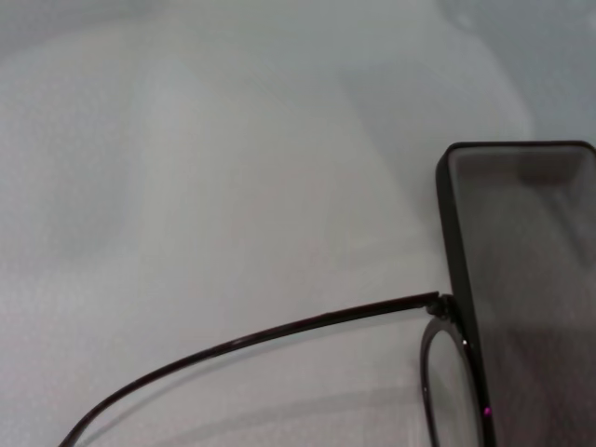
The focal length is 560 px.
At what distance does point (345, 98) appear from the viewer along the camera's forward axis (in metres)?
0.248

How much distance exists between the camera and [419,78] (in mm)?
255

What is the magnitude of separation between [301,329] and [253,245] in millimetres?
39

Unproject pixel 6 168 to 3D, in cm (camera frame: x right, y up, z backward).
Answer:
(-11.9, 2.3, -22.8)

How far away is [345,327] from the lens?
0.752 ft

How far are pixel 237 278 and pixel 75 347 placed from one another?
65 millimetres

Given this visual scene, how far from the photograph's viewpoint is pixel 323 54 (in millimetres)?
254

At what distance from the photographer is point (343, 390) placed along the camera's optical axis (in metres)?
0.222

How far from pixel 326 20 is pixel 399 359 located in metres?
0.154

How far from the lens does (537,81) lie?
0.264 m

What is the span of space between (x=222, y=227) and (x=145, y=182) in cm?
3.7

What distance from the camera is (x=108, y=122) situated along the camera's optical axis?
0.237 metres

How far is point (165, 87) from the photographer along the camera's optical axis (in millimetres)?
243

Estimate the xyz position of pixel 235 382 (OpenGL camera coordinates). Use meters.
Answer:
(-0.027, -0.061, -0.219)
